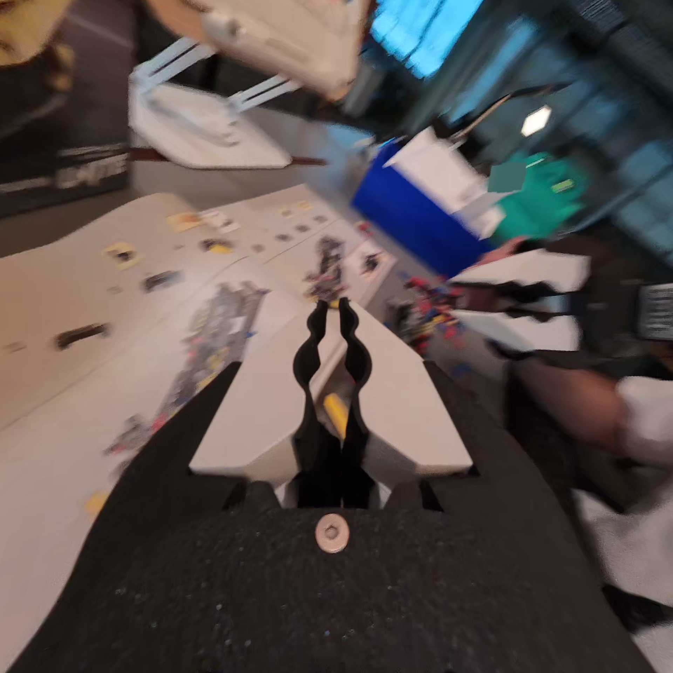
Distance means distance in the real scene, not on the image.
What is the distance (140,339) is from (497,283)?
225mm

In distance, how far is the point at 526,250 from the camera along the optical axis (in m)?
0.218

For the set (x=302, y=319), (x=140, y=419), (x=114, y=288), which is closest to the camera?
(x=302, y=319)

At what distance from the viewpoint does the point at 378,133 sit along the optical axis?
191.35 inches

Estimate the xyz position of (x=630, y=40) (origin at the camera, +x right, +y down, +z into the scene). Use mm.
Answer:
(3880, -3913, 3728)

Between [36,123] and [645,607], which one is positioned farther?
[645,607]

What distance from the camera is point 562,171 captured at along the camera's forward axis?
105.9cm

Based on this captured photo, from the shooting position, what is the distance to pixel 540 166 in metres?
1.079

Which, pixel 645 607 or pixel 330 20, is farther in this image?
pixel 330 20

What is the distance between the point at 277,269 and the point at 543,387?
0.391m

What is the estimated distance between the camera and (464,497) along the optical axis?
5.9 cm

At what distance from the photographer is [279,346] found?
103mm

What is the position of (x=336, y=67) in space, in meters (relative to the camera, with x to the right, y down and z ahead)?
(0.000, -0.367, 0.386)

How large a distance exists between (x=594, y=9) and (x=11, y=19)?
6.642 metres

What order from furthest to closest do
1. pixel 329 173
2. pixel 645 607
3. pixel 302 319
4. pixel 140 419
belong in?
pixel 329 173
pixel 645 607
pixel 140 419
pixel 302 319

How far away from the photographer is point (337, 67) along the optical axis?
387 mm

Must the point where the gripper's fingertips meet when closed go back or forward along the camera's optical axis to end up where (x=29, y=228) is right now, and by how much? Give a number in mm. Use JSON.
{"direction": "forward", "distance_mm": 36}

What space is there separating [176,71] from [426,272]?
1.454 ft

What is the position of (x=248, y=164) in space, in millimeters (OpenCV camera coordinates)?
(-124, -241, 397)

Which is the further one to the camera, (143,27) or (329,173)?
(143,27)

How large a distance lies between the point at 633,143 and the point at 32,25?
23.759ft

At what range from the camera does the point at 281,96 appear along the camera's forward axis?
315.9 cm

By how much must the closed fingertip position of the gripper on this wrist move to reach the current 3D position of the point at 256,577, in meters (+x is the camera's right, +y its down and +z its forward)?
(-0.013, 0.052, -0.108)

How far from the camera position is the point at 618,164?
4.718 metres

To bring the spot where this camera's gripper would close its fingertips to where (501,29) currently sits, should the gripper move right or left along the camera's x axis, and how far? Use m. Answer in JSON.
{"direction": "right", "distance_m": 2.694}

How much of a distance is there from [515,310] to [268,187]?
1.151 feet

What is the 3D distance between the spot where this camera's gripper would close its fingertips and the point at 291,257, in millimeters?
195
